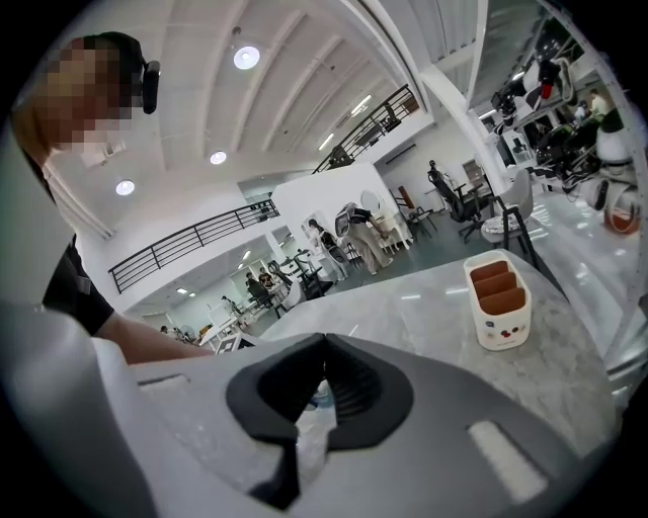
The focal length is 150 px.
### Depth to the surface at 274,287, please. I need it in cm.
approx. 561.3 centimeters

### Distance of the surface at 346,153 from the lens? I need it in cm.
approx. 497.6 centimeters

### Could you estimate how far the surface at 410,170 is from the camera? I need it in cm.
approx. 444.3 centimeters

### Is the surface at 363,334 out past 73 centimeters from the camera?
nope

